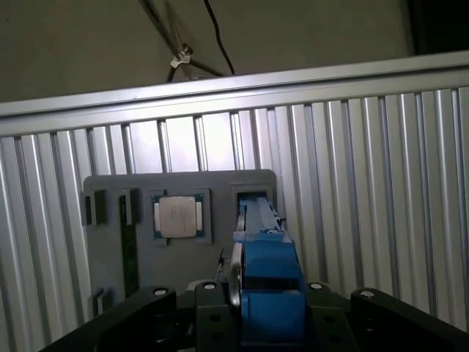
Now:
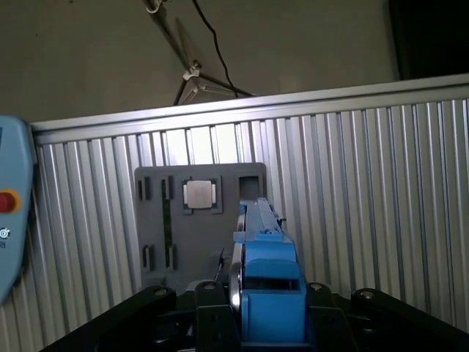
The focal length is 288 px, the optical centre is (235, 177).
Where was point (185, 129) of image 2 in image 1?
[158, 121]
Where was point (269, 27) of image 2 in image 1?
[270, 12]
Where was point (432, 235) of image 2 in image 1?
out of view
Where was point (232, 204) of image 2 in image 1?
[227, 232]
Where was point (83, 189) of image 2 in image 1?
[9, 208]
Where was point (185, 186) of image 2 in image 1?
[156, 205]
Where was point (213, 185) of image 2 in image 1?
[198, 204]
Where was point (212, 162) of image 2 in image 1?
[198, 169]
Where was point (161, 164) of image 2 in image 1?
[123, 172]
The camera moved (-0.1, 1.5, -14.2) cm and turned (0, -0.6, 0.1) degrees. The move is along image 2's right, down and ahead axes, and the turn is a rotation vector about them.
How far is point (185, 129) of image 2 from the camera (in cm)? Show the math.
Same point in image 1: (158, 121)
Lens distortion: small
Without the rotation = (158, 121) rotated by (0, 0.6, -0.1) degrees = (161, 121)
Parallax in x = 161 - 185 = -24 px
Pixels from centre = 161 - 235 = -74 px
Depth = (focal length * move right - pixels from centre * move ahead) / parallax = (288 * (-0.1) - (-74) * (-14.2)) / (-24) = (-28.8 - 1050.8) / (-24) = -1079.6 / (-24) = 45.0 cm
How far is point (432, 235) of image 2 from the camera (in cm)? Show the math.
Same point in image 1: out of view, so can't triangulate
Depth ~ 45.7 cm
